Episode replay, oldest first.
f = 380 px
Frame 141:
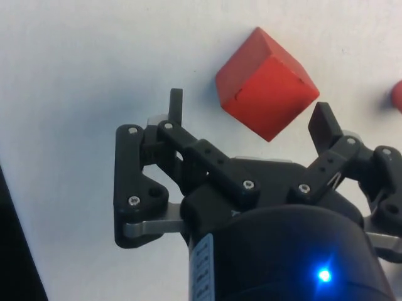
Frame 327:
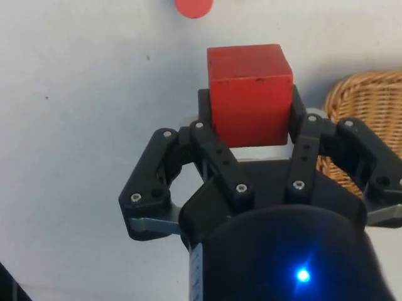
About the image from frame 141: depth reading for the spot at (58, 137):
0.326 m.
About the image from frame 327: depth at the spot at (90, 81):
0.384 m.
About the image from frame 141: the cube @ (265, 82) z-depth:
0.248 m.
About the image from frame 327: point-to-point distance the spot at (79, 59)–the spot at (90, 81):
0.023 m.
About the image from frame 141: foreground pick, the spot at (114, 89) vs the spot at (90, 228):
The spot at (114, 89).
